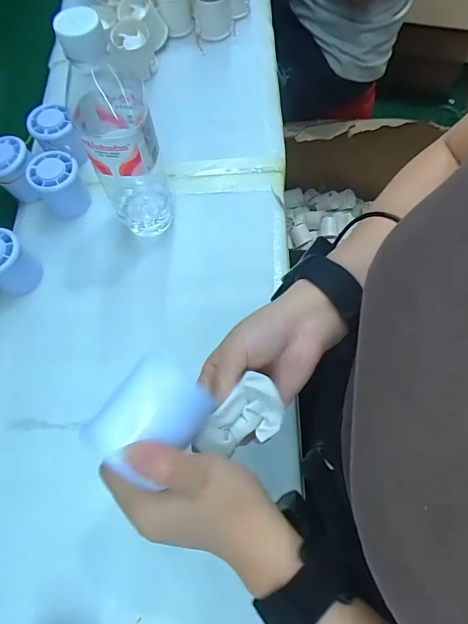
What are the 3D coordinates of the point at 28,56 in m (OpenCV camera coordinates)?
(-0.632, -0.783, 1.205)

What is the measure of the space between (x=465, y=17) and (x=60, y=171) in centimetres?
152.6

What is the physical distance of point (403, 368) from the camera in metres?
0.154

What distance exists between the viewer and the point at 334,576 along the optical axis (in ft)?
0.704

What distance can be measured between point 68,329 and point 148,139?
214 mm

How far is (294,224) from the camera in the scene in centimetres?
113.9

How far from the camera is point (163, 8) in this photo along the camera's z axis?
1.863ft

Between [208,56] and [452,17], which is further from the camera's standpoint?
[452,17]

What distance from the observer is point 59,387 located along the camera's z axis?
403 mm

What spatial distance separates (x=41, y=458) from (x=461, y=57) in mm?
1813

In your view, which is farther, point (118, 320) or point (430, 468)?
point (118, 320)

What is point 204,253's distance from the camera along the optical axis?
463 millimetres

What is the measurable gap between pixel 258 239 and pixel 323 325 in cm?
22.0

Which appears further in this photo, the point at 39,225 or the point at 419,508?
the point at 39,225

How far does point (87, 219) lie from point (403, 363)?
42.8cm

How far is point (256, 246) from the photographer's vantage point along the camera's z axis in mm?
465

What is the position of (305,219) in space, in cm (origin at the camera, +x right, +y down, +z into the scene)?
(21.1, -27.3, 116.1)

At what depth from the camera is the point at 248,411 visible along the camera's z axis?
0.245m

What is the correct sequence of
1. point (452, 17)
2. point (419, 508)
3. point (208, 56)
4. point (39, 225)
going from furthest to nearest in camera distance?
point (452, 17), point (208, 56), point (39, 225), point (419, 508)

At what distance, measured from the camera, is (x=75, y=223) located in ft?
1.562

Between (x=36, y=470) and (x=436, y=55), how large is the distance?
1.746 m

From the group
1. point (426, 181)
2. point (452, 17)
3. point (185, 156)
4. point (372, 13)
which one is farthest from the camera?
point (452, 17)

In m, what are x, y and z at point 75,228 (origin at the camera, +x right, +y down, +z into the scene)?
(-0.192, -0.100, 0.473)
